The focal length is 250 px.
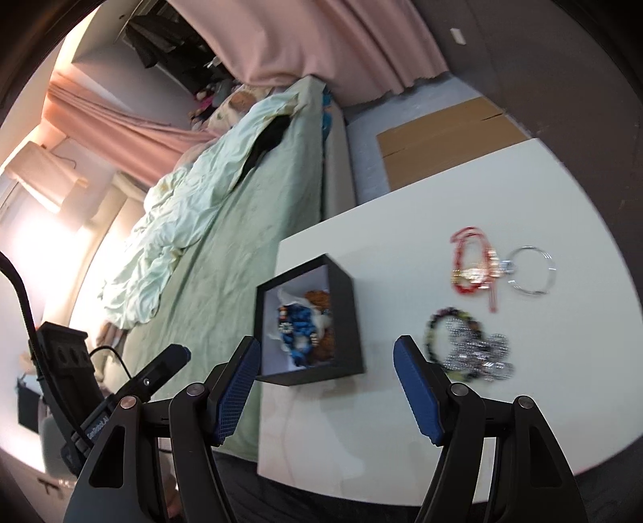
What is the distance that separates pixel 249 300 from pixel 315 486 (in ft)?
0.998

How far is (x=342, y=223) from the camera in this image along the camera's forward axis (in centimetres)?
35.1

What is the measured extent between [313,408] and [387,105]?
66.45 inches

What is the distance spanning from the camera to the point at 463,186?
0.253 metres

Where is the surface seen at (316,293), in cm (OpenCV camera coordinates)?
(-0.9, 1.9, 29.0)

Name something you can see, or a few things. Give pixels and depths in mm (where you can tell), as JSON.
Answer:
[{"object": "black open jewelry box", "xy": [349, 322], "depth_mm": 240}, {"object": "green cover", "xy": [225, 225], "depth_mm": 623}, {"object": "blue bracelet", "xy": [299, 326]}, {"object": "white table", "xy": [543, 402]}, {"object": "silver ring", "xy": [533, 272]}, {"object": "red cord bracelet", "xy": [470, 266]}]

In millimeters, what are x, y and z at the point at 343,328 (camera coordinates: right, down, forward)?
(18, 47, 225)

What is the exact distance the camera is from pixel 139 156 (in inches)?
60.87

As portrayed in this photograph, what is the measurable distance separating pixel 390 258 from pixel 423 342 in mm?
105

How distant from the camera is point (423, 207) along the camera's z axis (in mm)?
277

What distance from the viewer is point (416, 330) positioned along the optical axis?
22.2 centimetres

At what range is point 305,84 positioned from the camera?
3.373ft

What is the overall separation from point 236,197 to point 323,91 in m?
0.988

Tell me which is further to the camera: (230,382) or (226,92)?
(226,92)

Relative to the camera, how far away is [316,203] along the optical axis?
0.596m

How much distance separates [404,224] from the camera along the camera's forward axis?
0.935ft

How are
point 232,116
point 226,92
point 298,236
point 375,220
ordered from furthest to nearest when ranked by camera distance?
point 226,92
point 232,116
point 298,236
point 375,220

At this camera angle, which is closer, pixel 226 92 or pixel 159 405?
pixel 159 405
